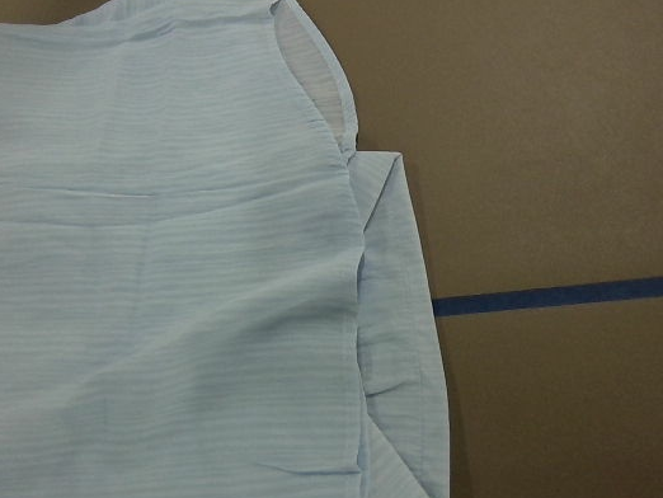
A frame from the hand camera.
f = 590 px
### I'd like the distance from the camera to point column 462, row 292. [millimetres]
About 311 millimetres

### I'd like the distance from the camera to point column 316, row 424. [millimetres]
About 304 millimetres

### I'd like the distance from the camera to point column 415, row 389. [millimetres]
About 294 millimetres

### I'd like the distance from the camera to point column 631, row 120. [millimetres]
About 320 millimetres

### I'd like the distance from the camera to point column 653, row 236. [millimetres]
About 294 millimetres

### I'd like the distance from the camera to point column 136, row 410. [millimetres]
About 329 millimetres

